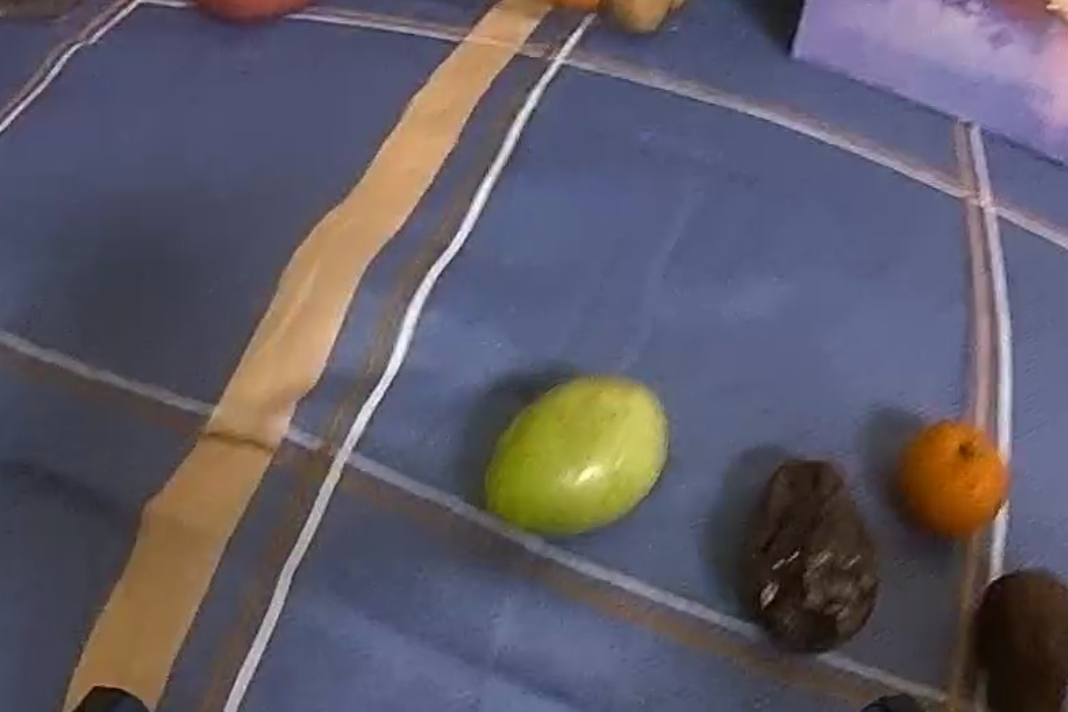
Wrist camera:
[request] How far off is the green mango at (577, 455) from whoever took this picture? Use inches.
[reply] 8.2 in
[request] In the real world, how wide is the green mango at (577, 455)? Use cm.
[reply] 4.1 cm
